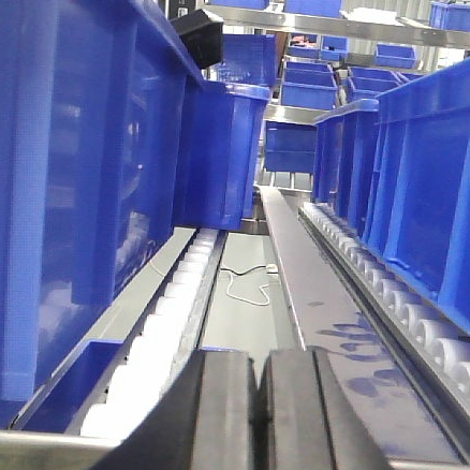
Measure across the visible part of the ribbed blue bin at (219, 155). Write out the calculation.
Actual size ≈ 17.5 cm
Endpoints: (209, 227), (230, 83)
Size in the image = √((230 - 209)² + (227 - 83)²) = 146 px
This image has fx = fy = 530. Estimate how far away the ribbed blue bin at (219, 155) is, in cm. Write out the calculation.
Depth = focal length × actual size / size in the image = 530 × 17.5 / 146 = 63.5 cm
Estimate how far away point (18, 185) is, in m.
0.18
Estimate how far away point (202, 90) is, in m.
0.54
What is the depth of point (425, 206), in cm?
40.0
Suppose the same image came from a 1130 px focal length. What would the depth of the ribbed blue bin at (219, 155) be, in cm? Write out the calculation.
Depth = focal length × actual size / size in the image = 1130 × 17.5 / 146 = 135.4 cm
